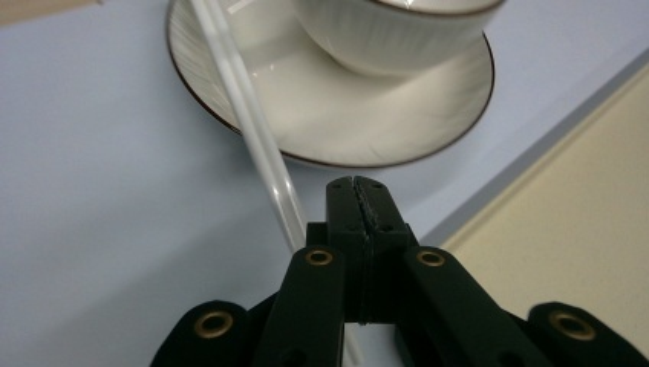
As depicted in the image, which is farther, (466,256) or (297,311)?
(466,256)

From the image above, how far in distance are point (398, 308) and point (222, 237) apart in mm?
103

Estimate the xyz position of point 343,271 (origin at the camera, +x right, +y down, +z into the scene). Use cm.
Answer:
(0.4, 1.8, 6.7)

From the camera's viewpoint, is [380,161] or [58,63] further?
[58,63]

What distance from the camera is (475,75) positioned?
7.68 inches

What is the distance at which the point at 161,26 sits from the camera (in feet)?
0.675

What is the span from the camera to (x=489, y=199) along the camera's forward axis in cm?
18.6

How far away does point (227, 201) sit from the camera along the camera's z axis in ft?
0.540

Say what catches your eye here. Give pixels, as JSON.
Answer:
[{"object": "clear stick", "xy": [253, 138]}]

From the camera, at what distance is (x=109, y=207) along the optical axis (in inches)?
6.08

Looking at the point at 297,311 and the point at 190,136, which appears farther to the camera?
the point at 190,136

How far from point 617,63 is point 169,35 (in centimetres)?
33.4

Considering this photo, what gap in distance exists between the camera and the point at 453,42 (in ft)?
0.495

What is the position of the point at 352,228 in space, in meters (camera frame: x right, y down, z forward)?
(0.007, 0.011, 0.080)

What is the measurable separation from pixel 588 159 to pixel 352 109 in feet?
0.511

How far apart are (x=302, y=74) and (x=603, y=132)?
0.207 meters

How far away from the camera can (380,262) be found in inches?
3.09

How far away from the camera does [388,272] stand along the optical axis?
0.079m
